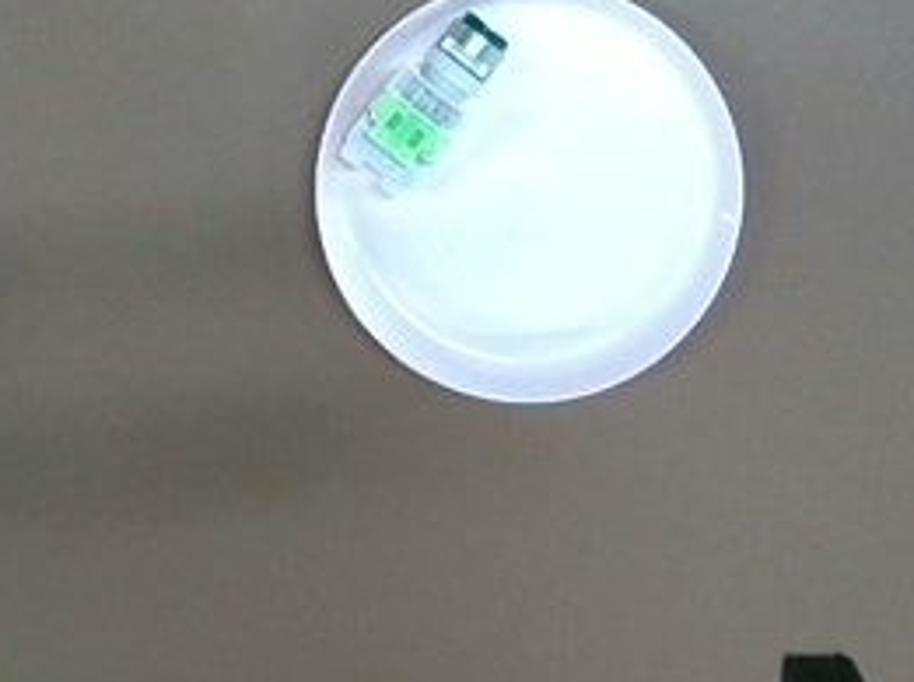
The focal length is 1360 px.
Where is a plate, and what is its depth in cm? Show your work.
Pixel: (562, 246)
Endpoints: (316, 190), (740, 190)
Span in pixels = 740 - 316 = 424 px
Physical span ~ 18.5 cm
Depth = focal length * physical span / span in pixels = 1360 * 18.5 / 424 = 59.3 cm
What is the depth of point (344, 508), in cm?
61.8
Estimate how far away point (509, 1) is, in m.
0.588
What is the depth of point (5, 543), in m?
0.621
